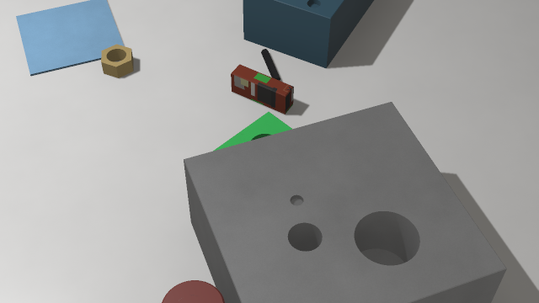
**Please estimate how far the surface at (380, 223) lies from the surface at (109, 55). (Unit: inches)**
around 11.9 inches

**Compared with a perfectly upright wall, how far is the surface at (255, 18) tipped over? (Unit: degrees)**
around 0°

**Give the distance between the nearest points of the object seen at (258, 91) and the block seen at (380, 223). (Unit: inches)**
around 3.0 inches

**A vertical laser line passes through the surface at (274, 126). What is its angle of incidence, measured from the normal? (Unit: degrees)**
around 0°

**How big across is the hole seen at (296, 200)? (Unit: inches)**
around 0.3 inches

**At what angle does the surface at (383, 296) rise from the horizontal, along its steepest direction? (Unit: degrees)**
around 0°

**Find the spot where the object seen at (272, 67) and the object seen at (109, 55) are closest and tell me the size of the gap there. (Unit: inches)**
around 4.4 inches

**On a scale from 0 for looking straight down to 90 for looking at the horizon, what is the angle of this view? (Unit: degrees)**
around 41°

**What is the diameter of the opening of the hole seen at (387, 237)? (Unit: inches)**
around 1.6 inches

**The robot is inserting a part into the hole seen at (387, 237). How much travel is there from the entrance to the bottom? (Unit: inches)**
around 1.6 inches

